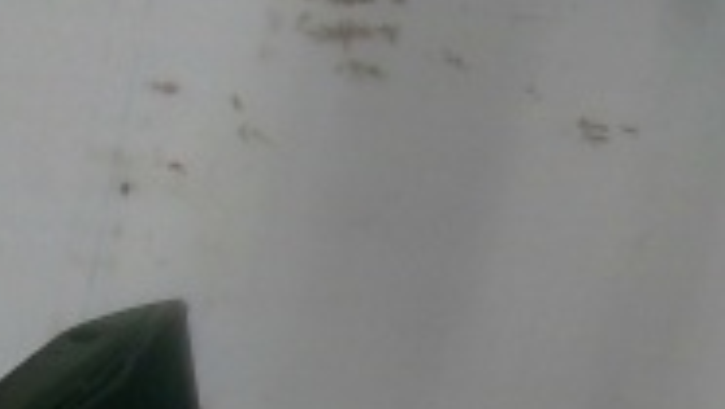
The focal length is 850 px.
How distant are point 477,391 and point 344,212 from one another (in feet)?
0.207

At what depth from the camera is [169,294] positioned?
0.257m

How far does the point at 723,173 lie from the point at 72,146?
189mm

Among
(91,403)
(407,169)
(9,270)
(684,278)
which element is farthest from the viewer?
(9,270)

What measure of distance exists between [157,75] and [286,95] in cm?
4.0

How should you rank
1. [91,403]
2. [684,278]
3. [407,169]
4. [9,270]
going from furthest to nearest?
1. [9,270]
2. [407,169]
3. [684,278]
4. [91,403]

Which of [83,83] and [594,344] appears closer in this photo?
[594,344]

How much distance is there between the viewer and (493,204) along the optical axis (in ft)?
0.771

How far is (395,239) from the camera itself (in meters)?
0.241

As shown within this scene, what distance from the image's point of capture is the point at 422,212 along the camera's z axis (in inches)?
9.45

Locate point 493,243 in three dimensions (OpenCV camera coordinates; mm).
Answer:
(37, 11, 233)

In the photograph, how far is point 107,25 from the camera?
0.902 feet

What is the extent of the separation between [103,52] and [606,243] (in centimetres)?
15.9

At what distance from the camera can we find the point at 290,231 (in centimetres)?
25.0

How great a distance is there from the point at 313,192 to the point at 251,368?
5.3 cm

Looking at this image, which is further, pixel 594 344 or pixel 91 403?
pixel 594 344

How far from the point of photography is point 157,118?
0.266 meters

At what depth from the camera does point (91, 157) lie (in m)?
0.270

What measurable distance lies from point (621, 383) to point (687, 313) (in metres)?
0.026

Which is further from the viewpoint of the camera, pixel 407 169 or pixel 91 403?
pixel 407 169

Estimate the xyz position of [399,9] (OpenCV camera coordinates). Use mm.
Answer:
(12, -55, 250)

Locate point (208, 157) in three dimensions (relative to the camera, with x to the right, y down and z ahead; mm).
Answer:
(-43, -13, 260)

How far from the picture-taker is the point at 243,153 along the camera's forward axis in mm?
257
